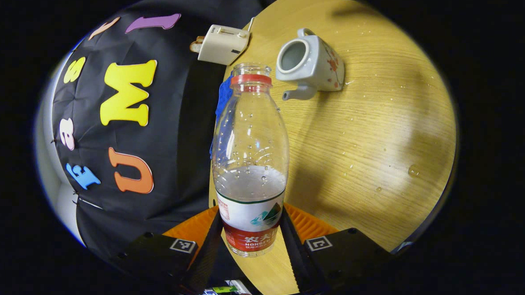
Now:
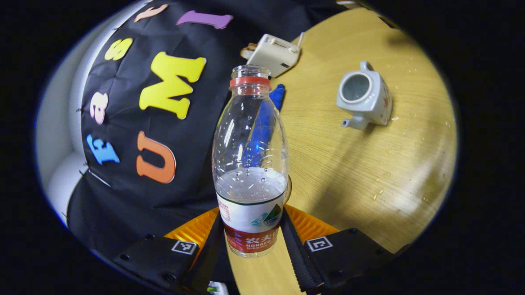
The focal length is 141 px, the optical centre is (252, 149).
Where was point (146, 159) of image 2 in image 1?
[122, 174]
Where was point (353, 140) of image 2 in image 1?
[306, 112]
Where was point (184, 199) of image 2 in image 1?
[170, 204]
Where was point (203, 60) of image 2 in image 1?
[154, 62]
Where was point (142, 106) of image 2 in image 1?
[104, 122]
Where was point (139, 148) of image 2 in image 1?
[114, 164]
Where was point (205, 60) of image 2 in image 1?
[156, 61]
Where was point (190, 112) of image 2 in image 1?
[151, 117]
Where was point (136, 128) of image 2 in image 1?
[105, 145]
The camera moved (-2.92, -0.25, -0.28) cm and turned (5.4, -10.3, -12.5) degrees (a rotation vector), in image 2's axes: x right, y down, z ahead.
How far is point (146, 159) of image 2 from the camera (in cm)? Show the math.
Match in image 1: (122, 174)
Lens distortion: too large to triangulate
Estimated depth ≈ 63.2 cm
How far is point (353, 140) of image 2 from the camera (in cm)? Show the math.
Match in image 1: (306, 112)
Lens distortion: too large to triangulate
Estimated depth ≈ 15.6 cm
